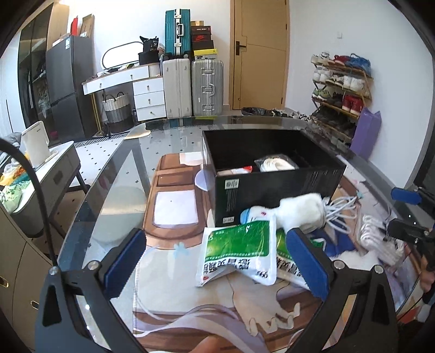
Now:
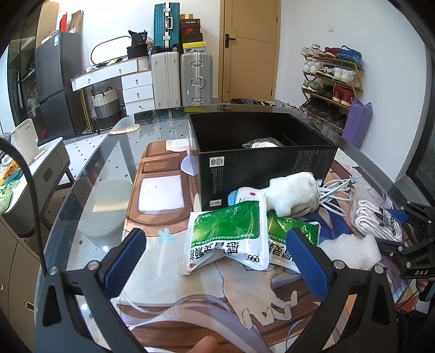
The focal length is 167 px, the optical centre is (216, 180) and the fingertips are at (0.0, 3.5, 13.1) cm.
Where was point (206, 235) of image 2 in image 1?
[220, 251]
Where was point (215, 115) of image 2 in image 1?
[228, 132]
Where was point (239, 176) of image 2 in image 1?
[252, 195]
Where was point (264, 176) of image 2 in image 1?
[275, 195]
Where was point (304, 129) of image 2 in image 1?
[314, 147]
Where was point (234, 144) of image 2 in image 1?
[246, 159]
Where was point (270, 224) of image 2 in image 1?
[278, 241]
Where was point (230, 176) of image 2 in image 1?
[243, 195]
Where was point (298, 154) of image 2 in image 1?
[307, 174]
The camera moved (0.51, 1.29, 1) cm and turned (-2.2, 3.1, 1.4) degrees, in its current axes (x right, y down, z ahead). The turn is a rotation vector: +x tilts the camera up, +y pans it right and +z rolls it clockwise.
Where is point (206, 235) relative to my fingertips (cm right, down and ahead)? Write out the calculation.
In image 1: (220, 251)
Lens distortion: small
Without the rotation = (220, 251) rotated by (2.2, -3.1, -1.4) degrees = (213, 244)
Parallax in y = 244 - 235 = 9 px, too small to triangulate
Depth by eye ≈ 13.8 cm
Right of the camera ≈ -0.9 cm
Down from the camera ≈ 4.7 cm
Offset = (right, down, depth) - fingertips = (-0.9, 4.7, 13.8) - (0.0, 3.5, 13.1) = (-0.9, 1.2, 0.7) cm
Between the fingers? maybe
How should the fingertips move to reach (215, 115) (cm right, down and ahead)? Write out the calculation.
In image 1: (228, 132)
Lens distortion: too large to triangulate
Depth by eye ≈ 22.9 cm
Right of the camera ≈ -0.2 cm
Down from the camera ≈ -9.4 cm
Offset = (right, down, depth) - fingertips = (-0.2, -9.4, 22.9) - (0.0, 3.5, 13.1) = (-0.2, -12.9, 9.8) cm
Between the fingers? no
